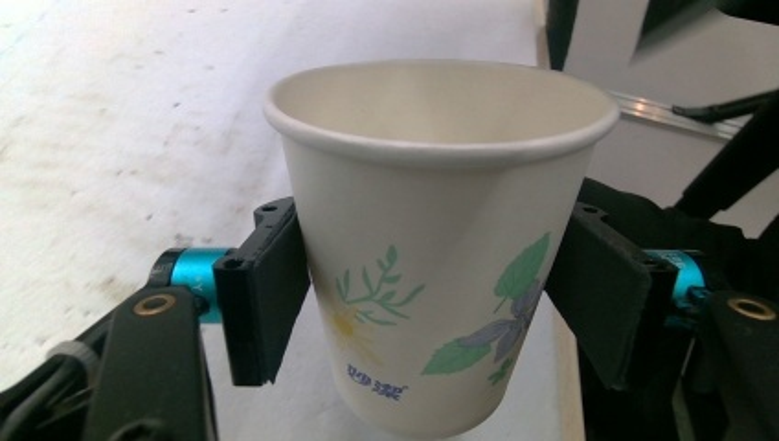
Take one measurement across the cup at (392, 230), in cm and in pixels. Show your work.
True size ≈ 8.2 cm
Edges: (334, 371), (462, 62)
Size in pixels = sqrt((462 - 334)^2 + (371 - 62)^2) = 334 px
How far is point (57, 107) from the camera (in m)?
0.202
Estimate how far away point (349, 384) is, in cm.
9.3
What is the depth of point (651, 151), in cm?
101.4
